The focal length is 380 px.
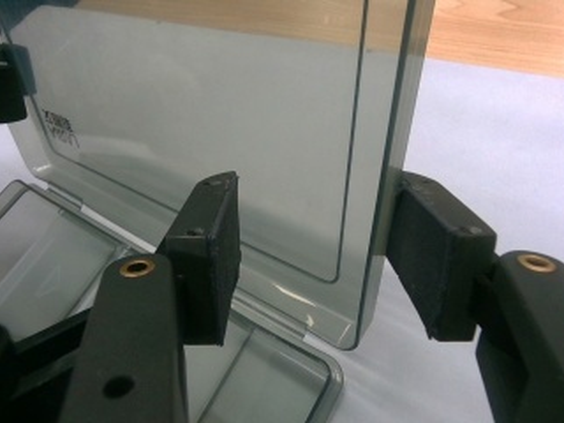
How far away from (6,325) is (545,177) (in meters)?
0.255

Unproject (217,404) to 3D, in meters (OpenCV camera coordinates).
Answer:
(-0.027, 0.080, 0.159)

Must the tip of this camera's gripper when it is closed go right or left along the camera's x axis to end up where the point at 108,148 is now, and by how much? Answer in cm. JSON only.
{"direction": "left", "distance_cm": 9.2}

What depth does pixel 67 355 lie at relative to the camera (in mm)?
66

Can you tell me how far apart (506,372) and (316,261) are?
66 mm

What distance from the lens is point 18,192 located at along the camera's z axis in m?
0.205

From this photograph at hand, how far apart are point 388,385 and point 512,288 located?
97 millimetres

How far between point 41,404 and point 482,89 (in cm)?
22.6

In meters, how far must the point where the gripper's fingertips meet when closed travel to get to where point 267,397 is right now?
0.083

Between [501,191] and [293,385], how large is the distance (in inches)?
4.92

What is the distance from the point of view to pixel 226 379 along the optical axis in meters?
0.163

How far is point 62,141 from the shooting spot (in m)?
0.193

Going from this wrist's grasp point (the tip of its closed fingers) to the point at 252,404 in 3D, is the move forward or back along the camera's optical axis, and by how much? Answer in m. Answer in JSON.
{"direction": "forward", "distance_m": 0.043}

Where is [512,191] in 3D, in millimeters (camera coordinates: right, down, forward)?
(104, -9, 171)

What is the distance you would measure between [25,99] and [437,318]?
20.8 cm

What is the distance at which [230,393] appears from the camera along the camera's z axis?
0.523 feet

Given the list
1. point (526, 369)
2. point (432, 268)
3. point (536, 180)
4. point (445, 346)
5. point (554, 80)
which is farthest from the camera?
point (554, 80)

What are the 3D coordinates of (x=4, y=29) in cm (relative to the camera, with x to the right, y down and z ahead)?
(-13.2, -8.7, 18.3)

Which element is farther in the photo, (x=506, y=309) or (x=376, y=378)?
(x=376, y=378)

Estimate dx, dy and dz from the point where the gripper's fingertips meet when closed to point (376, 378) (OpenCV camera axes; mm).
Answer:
(27, 59, 37)

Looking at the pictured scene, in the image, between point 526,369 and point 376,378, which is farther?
point 376,378

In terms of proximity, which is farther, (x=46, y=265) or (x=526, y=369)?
(x=46, y=265)

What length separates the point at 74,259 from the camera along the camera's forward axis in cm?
19.5

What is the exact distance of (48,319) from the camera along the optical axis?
0.636 feet

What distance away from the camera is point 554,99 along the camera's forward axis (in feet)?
0.616

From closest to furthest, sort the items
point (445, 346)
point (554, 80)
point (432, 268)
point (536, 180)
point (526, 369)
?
point (526, 369)
point (432, 268)
point (445, 346)
point (536, 180)
point (554, 80)

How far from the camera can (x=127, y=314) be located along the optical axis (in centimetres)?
6.1
